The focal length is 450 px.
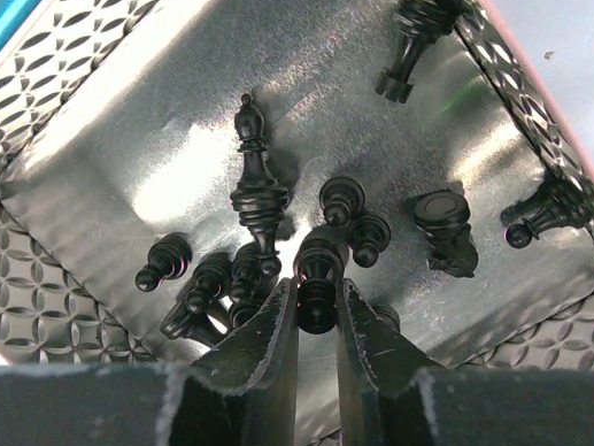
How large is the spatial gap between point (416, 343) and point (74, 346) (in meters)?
0.13

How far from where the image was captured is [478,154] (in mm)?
146

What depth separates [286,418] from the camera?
0.278 ft

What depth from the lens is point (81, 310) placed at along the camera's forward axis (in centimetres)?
18.1

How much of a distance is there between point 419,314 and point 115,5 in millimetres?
143

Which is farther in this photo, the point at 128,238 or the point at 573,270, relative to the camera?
the point at 128,238

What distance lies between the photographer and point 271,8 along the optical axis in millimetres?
141

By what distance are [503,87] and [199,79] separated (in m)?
0.10

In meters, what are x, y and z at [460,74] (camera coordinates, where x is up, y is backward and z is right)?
(0.046, -0.138, 0.051)

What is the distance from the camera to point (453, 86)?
140 mm

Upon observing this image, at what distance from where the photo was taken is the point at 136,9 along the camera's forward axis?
14.1 centimetres

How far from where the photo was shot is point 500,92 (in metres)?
0.14

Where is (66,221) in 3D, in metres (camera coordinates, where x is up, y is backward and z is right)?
(0.001, -0.179, -0.090)

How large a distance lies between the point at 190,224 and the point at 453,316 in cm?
10.6

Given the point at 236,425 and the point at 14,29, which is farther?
the point at 14,29

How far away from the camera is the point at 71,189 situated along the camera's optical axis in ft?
0.57

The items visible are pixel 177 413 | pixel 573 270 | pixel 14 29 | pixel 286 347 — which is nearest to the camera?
pixel 177 413

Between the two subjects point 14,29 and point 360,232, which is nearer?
point 14,29

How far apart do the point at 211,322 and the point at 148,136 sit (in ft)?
0.24

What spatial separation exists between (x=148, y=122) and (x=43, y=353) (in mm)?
88

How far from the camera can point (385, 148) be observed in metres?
0.15

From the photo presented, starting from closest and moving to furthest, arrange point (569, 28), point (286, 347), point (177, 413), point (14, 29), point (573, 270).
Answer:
1. point (177, 413)
2. point (286, 347)
3. point (14, 29)
4. point (569, 28)
5. point (573, 270)

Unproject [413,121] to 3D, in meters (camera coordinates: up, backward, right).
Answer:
(0.033, -0.146, 0.038)
